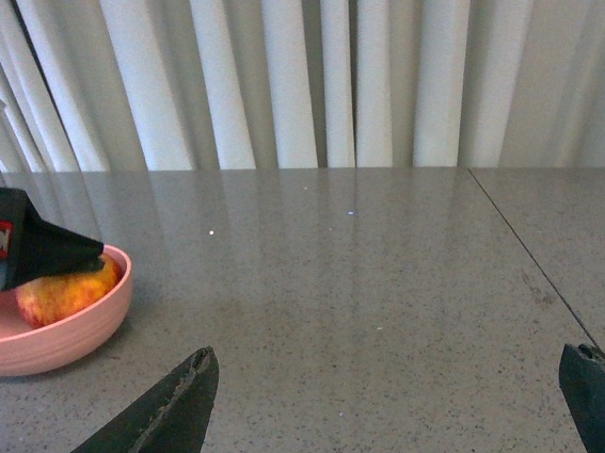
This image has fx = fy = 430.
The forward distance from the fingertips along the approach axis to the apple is 17 centimetres.
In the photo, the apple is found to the left of the gripper.
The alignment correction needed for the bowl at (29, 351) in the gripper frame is 21 centimetres to the left and 12 centimetres down.
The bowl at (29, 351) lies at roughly 27 centimetres from the camera.
